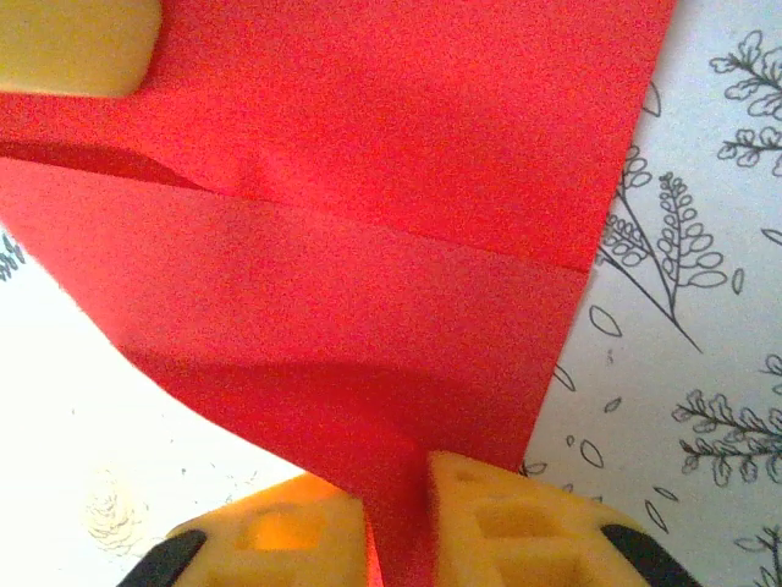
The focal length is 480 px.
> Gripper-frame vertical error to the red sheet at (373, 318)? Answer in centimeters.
It's 2.9cm up in the gripper's frame.
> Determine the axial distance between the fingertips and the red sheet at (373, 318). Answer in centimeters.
Still 1.0cm.
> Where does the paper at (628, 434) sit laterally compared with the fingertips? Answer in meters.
0.039m to the right, more or less.
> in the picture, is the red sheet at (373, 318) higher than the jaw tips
Yes.
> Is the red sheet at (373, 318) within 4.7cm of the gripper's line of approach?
Yes.
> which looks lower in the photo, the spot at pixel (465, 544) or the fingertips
The spot at pixel (465, 544) is lower in the photo.
